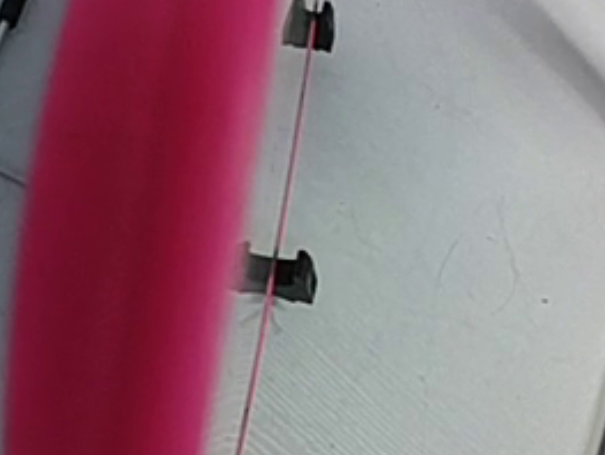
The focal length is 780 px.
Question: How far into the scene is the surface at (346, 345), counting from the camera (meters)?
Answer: about 0.387m

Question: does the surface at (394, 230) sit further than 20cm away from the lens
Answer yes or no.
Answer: yes

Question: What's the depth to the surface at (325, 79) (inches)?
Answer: about 17.7in

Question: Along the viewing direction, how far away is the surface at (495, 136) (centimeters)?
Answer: about 53.0cm

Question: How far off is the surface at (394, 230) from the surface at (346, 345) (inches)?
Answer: about 3.2in

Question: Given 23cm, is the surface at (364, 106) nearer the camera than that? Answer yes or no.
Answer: no

